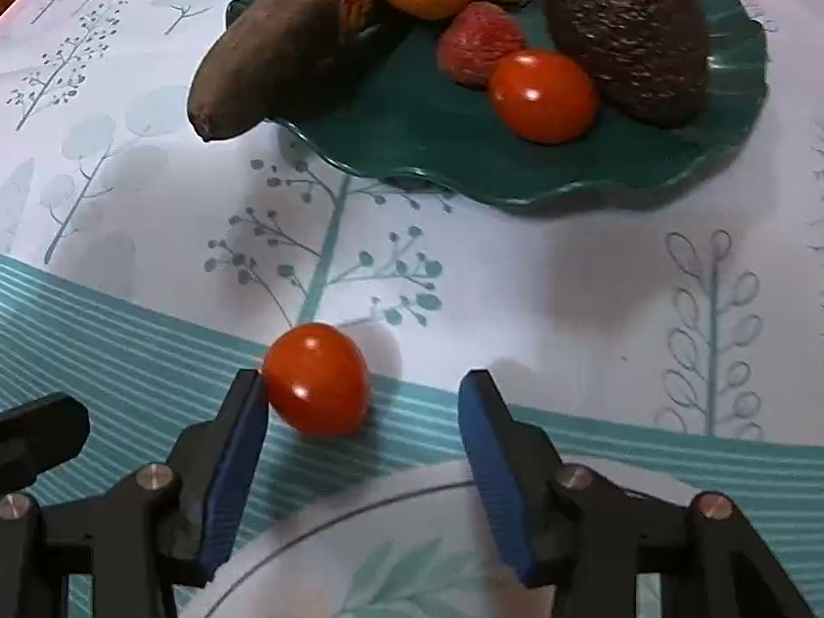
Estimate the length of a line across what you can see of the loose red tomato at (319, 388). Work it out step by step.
Real size ≈ 3.0 cm
Edge pixels: (299, 325), (335, 437)
Size in the image = √((335 − 299)² + (437 − 325)²) = 118 px
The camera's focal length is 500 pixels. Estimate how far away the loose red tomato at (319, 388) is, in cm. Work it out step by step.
Distance from the camera = focal length × real size ÷ size in the image = 500 × 3.0 ÷ 118 = 12.7 cm
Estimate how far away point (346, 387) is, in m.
0.12
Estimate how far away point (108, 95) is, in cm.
23.2
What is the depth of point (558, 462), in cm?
8.2
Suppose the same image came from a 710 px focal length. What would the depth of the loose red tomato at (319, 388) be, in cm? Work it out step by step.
Distance from the camera = focal length × real size ÷ size in the image = 710 × 3.0 ÷ 118 = 18.1 cm
